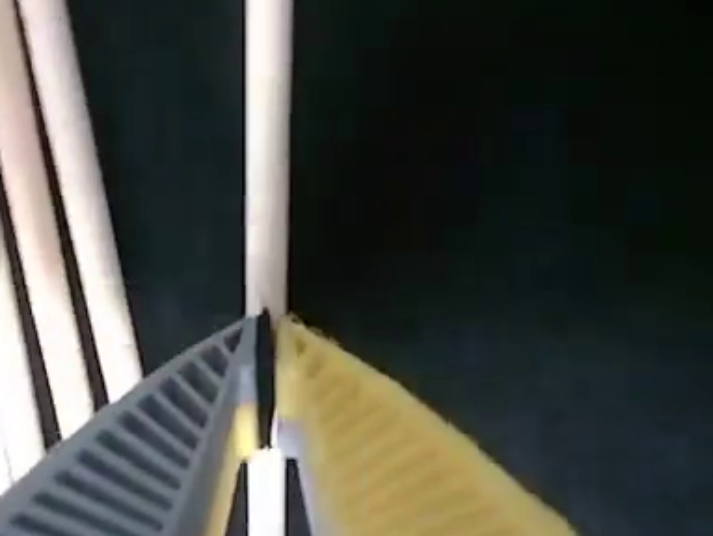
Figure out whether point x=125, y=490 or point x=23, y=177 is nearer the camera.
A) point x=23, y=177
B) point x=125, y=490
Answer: B
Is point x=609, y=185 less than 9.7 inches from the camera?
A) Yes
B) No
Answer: A
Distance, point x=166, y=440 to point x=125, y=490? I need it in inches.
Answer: 0.4 inches
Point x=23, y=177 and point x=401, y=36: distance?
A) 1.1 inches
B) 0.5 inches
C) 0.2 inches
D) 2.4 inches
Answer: D
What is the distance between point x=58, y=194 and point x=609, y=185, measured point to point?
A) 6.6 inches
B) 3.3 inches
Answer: B
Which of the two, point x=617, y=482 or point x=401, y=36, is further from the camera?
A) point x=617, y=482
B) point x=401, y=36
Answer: A
